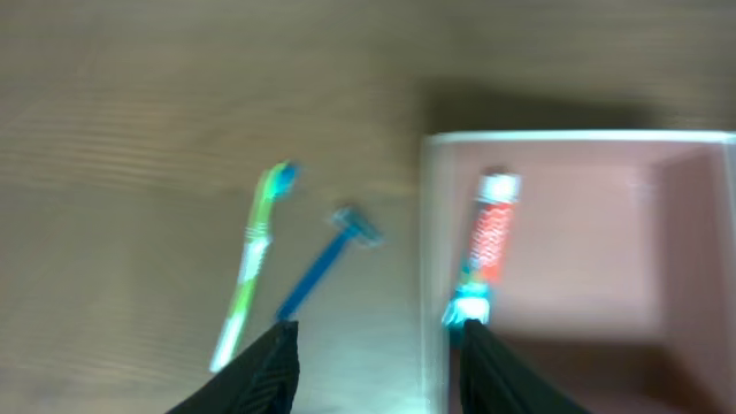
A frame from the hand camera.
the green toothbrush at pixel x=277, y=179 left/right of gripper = left
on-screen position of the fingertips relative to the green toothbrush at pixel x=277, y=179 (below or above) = below
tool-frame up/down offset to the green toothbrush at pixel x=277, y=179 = down 56 mm
